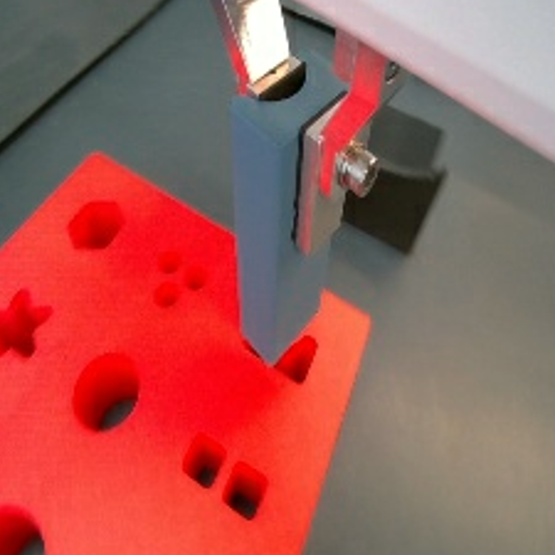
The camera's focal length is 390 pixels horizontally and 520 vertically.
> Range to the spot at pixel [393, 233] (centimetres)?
34.5 cm.
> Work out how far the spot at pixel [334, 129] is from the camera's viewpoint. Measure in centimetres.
10.8 cm.
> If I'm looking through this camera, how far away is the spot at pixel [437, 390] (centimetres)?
29.3 cm.
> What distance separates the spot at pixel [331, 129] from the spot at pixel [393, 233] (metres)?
0.252 m.
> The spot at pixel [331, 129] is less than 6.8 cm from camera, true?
No.
